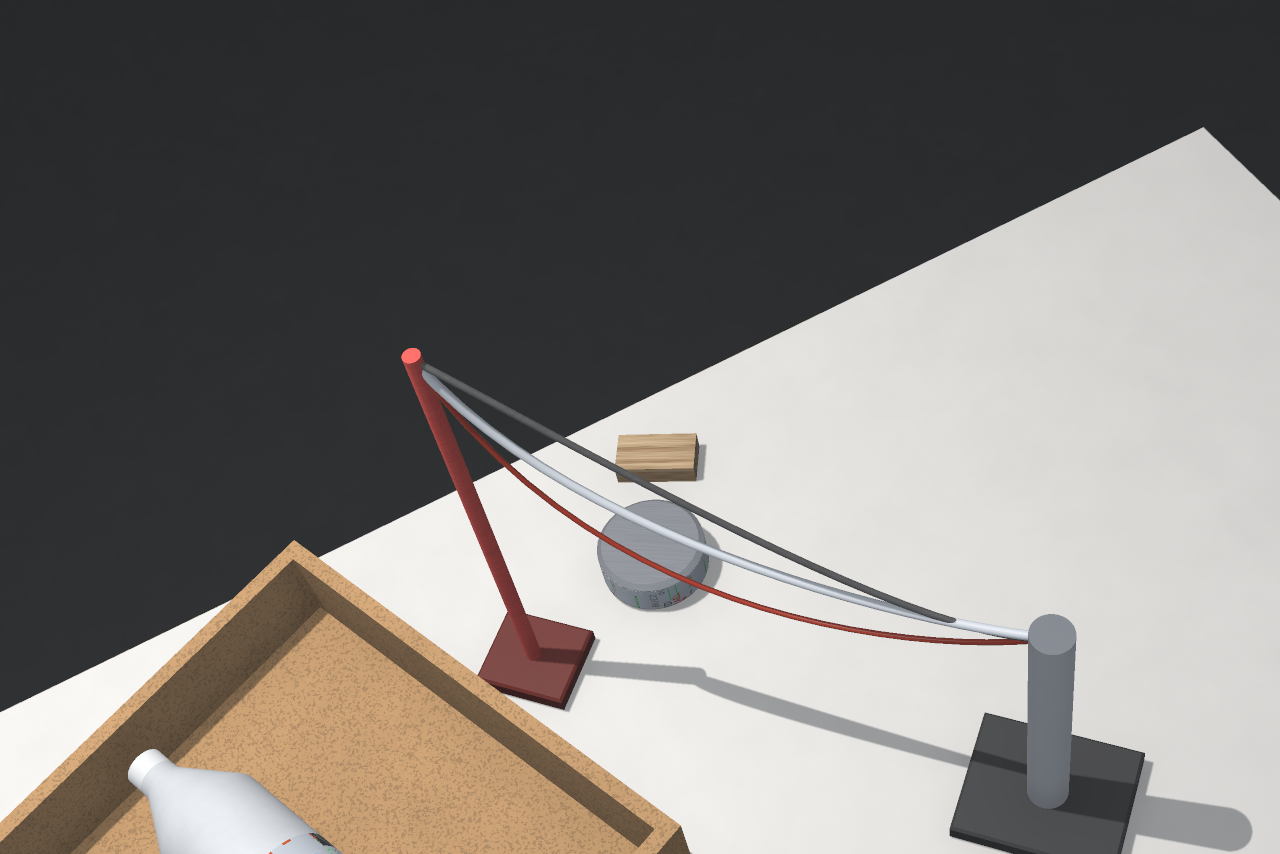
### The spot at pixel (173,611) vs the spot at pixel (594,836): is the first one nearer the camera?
No

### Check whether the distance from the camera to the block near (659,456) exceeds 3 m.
No

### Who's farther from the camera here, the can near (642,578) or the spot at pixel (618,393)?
spot at pixel (618,393)

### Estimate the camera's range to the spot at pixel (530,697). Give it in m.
1.4

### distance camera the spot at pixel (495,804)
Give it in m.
1.4

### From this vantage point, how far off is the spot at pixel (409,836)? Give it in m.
1.4

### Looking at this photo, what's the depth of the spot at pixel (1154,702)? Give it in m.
1.3

